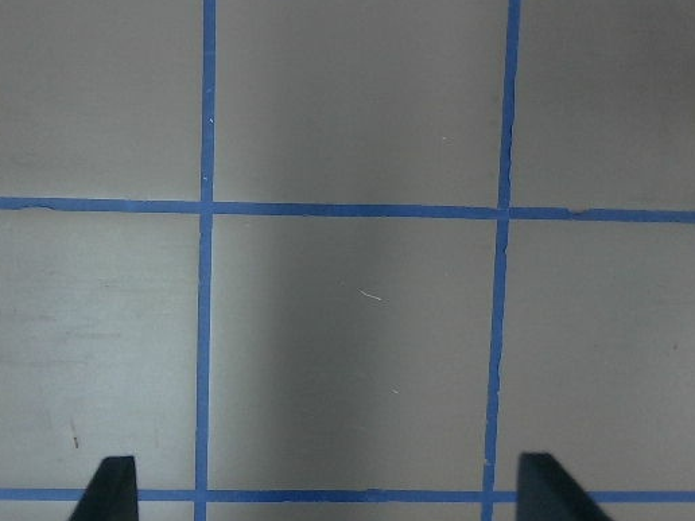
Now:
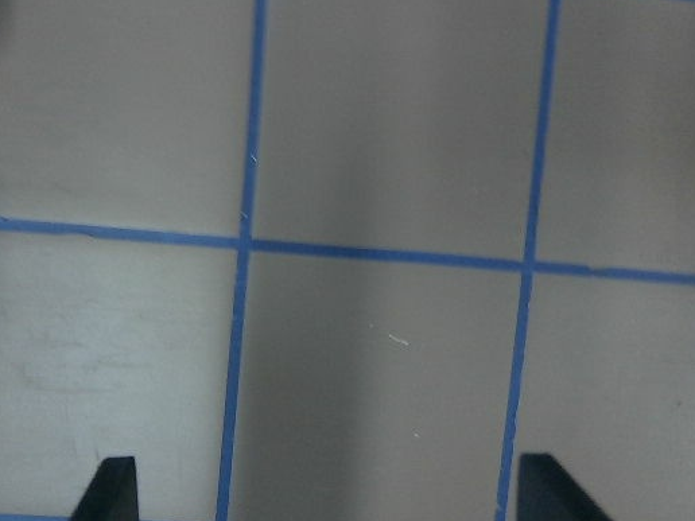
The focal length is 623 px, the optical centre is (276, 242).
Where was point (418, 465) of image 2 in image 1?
[399, 423]
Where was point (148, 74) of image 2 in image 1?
[97, 41]
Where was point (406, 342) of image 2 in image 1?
[378, 298]
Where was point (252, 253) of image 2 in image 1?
[215, 217]
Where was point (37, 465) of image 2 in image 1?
[15, 439]
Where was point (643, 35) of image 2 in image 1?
out of view
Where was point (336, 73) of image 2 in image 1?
[288, 26]
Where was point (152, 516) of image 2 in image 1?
hidden
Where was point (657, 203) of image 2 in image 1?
[637, 139]
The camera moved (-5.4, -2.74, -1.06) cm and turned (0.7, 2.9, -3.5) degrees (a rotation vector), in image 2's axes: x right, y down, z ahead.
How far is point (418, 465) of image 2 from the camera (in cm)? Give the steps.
In image 1: (399, 423)
Lens distortion: small
Without the rotation = (399, 423) rotated by (-0.7, -2.9, 3.5) degrees = (356, 436)
Parallax in x = 356 - 418 = -62 px
Pixels from centre = 356 - 276 = 80 px
Depth = (focal length * move right - pixels from centre * move ahead) / parallax = (623 * (-5.4) - 80 * (-1.06)) / (-62) = (-3364.2 - (-84.8)) / (-62) = -3279.4 / (-62) = 52.9 cm
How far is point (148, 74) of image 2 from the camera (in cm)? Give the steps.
In image 1: (97, 41)
Lens distortion: small
Without the rotation = (97, 41) rotated by (-0.7, -2.9, 3.5) degrees = (76, 35)
Parallax in x = 76 - 148 = -72 px
Pixels from centre = 76 - 276 = -200 px
Depth = (focal length * move right - pixels from centre * move ahead) / parallax = (623 * (-5.4) - (-200) * (-1.06)) / (-72) = (-3364.2 - 212) / (-72) = -3576.2 / (-72) = 49.7 cm
